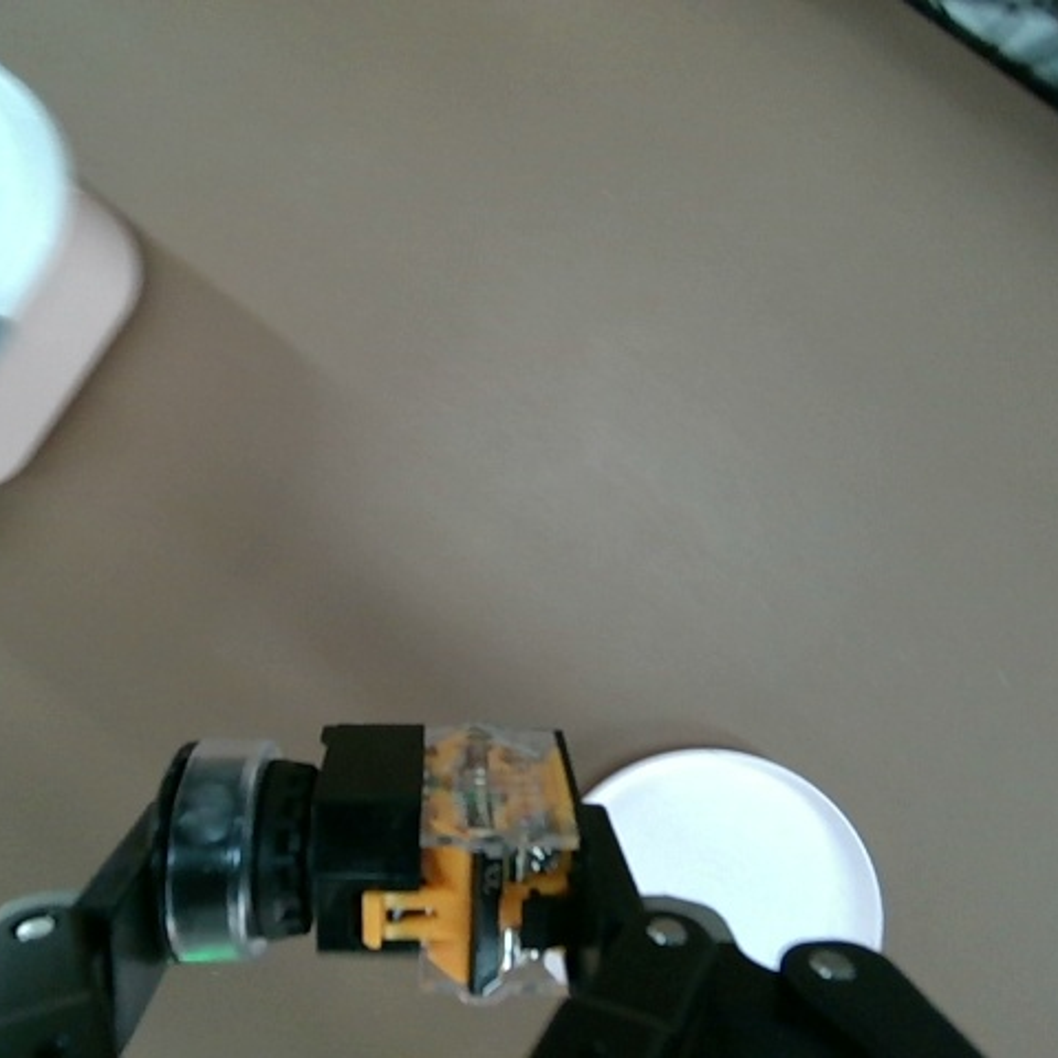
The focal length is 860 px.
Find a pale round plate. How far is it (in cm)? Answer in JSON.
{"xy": [721, 827], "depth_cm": 48.7}
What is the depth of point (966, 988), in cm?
47.5
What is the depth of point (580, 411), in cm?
49.4
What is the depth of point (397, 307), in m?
0.504
